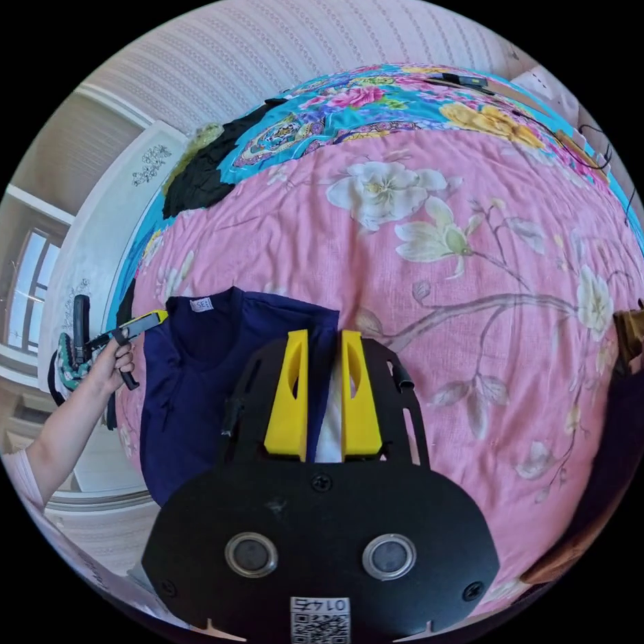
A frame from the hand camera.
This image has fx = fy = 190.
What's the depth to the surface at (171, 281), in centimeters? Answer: 33.7 cm or so.
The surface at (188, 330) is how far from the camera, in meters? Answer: Depth: 0.265 m.
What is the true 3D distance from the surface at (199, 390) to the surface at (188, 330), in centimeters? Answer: About 9.8 cm, straight-line.
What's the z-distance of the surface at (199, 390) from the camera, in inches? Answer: 9.3 in, roughly.
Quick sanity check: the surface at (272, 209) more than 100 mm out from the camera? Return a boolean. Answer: true
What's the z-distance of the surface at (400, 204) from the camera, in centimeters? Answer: Approximately 16.5 cm.
